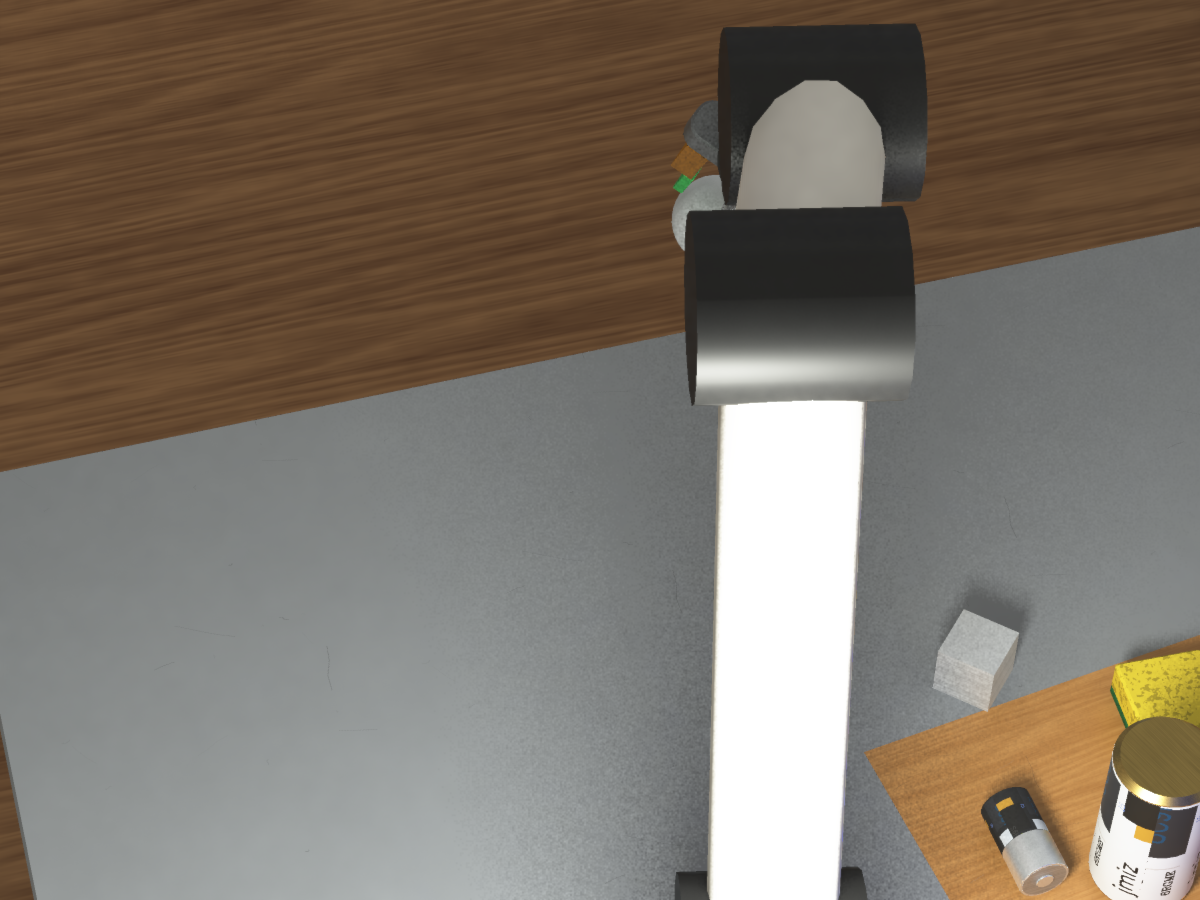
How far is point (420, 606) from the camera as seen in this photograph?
2.101 meters

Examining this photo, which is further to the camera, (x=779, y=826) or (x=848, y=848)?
(x=848, y=848)

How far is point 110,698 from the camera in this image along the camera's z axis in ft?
6.722

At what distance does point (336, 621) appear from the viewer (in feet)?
6.864

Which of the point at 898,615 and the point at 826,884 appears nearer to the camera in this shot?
the point at 826,884

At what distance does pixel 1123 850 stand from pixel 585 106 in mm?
1567

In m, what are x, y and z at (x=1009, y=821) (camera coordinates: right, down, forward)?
(0.255, 0.232, 1.955)

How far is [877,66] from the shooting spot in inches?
62.56

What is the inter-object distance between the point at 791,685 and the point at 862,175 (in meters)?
0.254

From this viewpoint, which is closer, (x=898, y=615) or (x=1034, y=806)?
(x=1034, y=806)

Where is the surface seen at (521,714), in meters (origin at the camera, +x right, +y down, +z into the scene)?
(-0.051, 0.172, 2.044)

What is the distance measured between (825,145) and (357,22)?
1930 millimetres

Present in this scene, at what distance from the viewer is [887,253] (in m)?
1.430

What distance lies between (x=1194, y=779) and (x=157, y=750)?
0.658 metres

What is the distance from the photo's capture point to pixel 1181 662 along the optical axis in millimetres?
2040

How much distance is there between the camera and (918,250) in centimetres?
317.7

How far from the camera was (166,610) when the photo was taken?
82.56 inches
